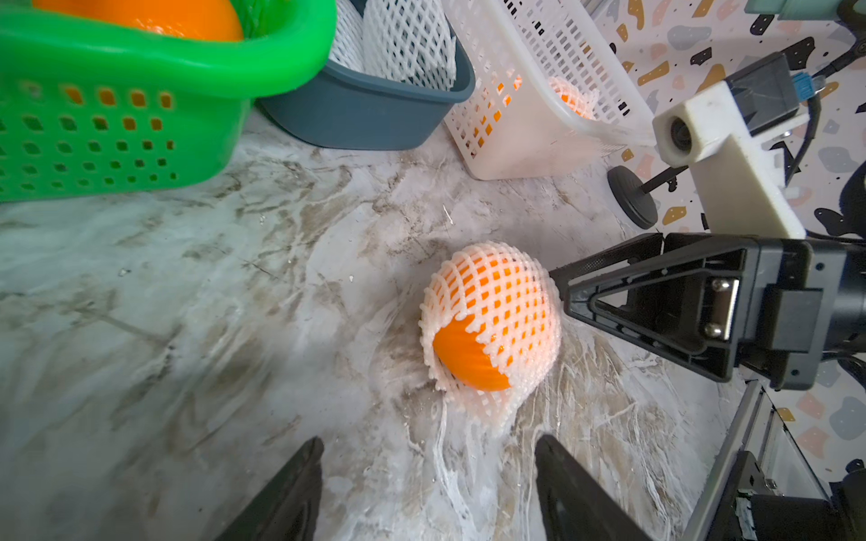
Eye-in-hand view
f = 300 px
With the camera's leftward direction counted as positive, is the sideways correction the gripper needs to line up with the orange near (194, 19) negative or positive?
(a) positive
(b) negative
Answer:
(a)
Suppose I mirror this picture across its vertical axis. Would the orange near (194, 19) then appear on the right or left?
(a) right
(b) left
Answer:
(a)
